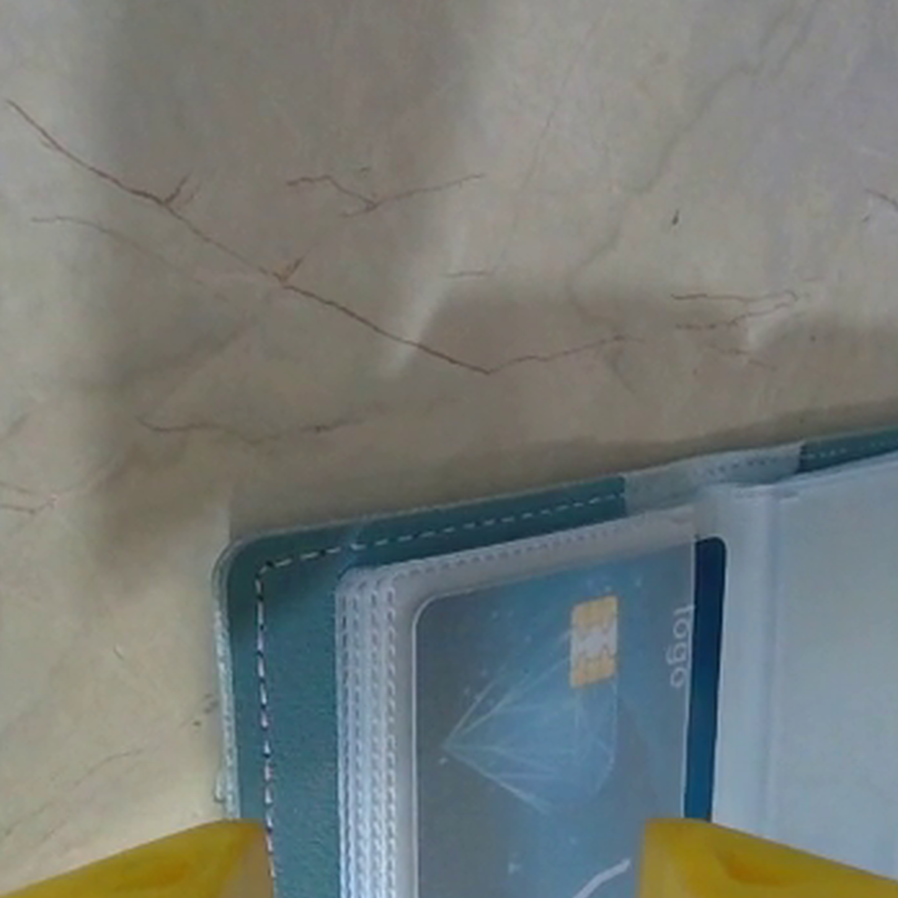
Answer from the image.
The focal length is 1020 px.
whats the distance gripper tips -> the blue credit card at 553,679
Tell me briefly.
The blue credit card at 553,679 sits 3.6 centimeters from the gripper's fingertips.
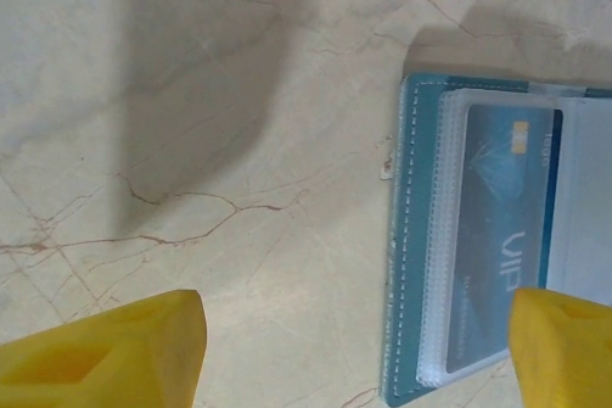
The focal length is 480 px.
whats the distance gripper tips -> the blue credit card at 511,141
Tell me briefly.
The blue credit card at 511,141 sits 9.1 centimeters from the gripper's fingertips.
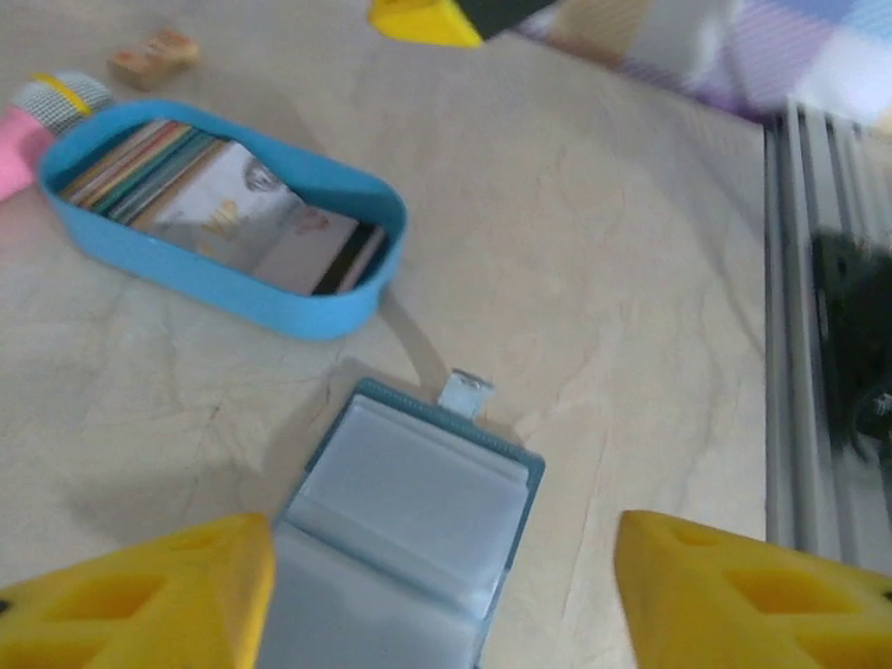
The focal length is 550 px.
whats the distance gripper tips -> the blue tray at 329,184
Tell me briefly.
The blue tray at 329,184 sits 27.6 centimeters from the gripper's fingertips.
